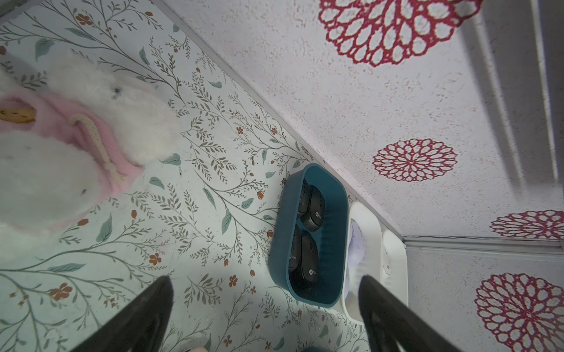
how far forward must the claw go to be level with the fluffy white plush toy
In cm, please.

10.0 cm.

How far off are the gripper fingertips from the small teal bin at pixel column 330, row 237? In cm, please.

39.8 cm.

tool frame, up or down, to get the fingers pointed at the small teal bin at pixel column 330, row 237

Down.

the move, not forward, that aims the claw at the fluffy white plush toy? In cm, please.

Left by 15.6 cm, up by 4.1 cm.

